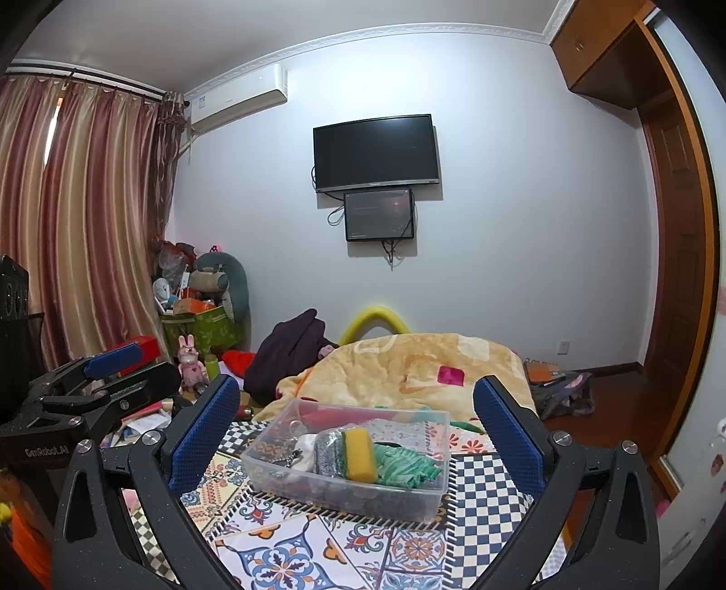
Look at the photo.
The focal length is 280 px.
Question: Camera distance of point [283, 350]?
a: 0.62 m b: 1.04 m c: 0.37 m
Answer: b

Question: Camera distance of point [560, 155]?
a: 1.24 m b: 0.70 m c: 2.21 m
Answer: a

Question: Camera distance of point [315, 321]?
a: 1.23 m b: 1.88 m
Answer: a

